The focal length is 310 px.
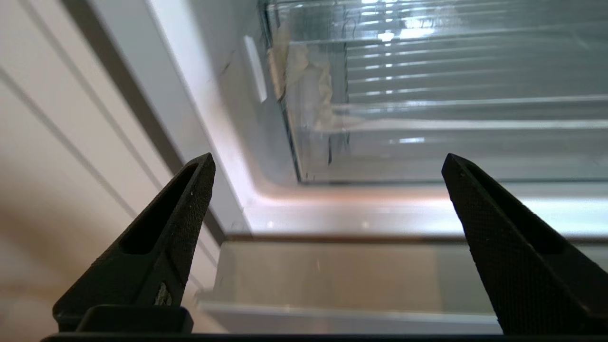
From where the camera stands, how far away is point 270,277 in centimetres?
25.2

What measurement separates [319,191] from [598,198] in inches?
8.11

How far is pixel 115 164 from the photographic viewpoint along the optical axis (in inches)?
9.21

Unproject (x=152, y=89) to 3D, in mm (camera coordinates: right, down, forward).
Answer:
(-78, -41, 157)

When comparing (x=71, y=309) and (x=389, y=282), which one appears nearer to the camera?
(x=71, y=309)

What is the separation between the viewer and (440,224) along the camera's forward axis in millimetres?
249

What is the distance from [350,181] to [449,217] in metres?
0.084

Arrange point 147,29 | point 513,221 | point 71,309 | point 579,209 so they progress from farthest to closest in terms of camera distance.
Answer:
point 579,209
point 147,29
point 513,221
point 71,309

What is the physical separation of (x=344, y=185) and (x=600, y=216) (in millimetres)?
195

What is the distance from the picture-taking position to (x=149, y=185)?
0.836 ft

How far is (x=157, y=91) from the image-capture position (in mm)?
159

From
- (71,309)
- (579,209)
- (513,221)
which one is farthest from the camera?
(579,209)

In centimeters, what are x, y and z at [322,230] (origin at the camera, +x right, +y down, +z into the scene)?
(1.7, 5.3, 26.1)

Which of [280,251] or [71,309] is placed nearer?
[71,309]

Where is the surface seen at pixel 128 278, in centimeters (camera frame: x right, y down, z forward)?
(-3.9, 2.5, 6.8)

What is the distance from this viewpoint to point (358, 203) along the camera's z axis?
0.242m

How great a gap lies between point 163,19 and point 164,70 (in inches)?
0.94

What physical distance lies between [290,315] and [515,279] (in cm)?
19.0

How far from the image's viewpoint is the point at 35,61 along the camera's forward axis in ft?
0.557

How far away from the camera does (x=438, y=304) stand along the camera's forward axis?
0.749ft

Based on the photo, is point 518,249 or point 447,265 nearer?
point 518,249

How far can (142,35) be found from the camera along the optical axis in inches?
5.40
